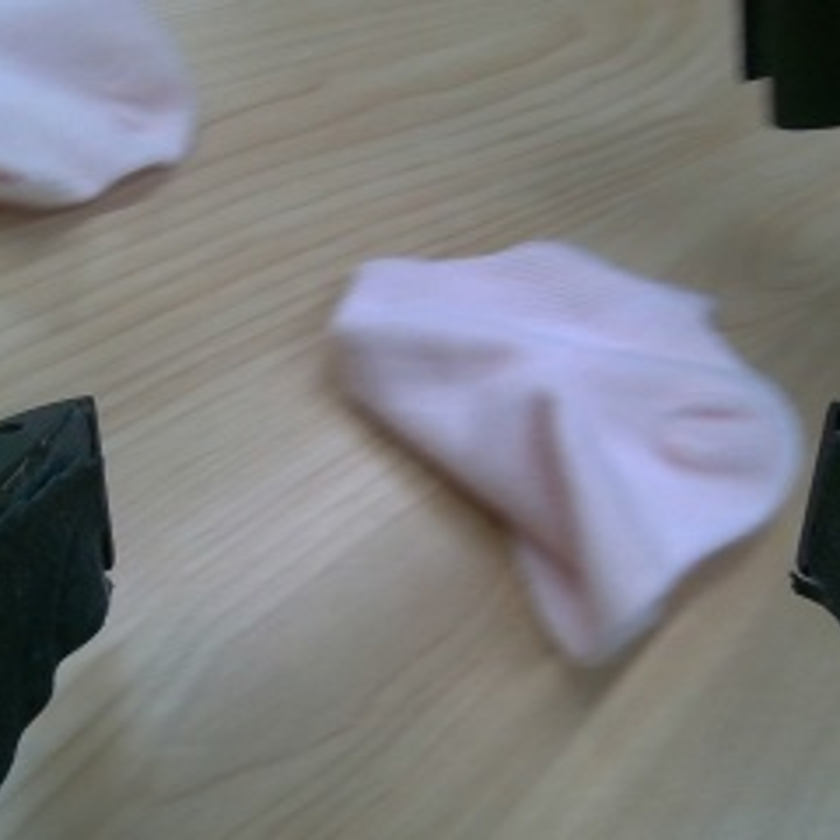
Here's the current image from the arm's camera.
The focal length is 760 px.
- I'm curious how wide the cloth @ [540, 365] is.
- about 86 millimeters
